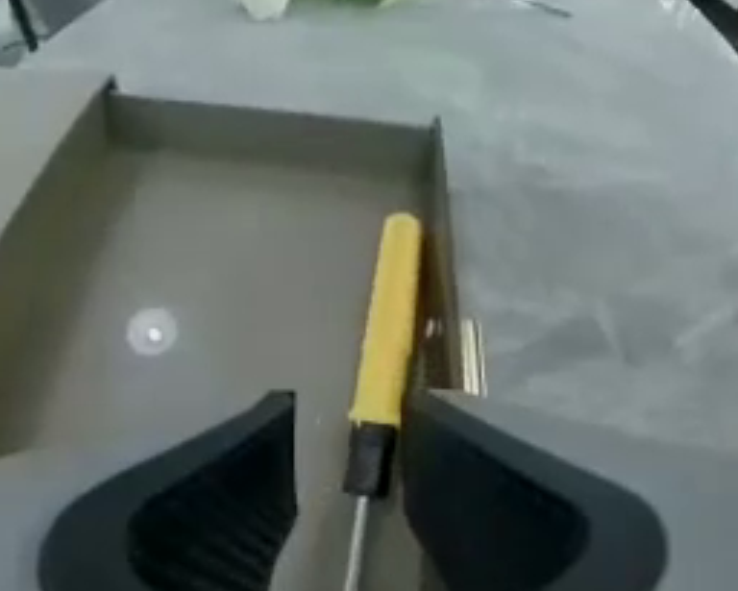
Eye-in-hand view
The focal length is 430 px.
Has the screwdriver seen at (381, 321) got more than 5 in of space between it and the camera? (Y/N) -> Y
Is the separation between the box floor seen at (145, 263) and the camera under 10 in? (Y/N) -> Y
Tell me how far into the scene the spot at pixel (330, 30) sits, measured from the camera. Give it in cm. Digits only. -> 30.0
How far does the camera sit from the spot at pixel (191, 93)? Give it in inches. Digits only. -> 9.8
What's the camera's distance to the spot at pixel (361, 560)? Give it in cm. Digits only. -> 14.9
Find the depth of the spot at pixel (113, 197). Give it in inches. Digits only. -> 7.9
